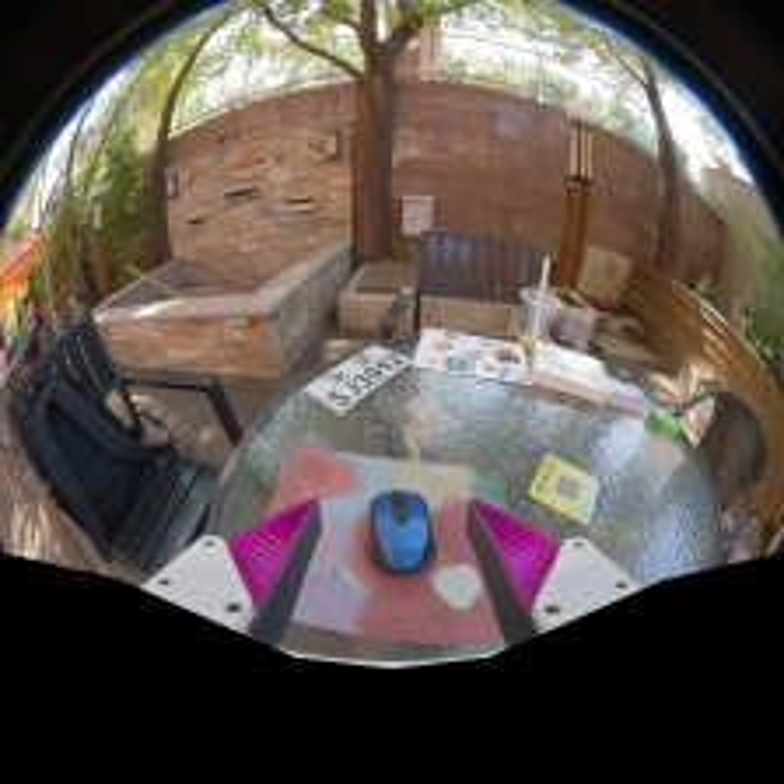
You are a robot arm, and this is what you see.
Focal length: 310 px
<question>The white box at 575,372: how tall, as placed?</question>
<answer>I'd say 3.1 centimeters.</answer>
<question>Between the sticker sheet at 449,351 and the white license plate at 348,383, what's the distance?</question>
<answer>approx 20.4 centimeters</answer>
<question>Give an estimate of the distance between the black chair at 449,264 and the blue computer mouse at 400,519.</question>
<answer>They're about 107.7 centimeters apart.</answer>
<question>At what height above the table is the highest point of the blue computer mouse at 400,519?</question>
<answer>It reaches 3.4 centimeters.</answer>
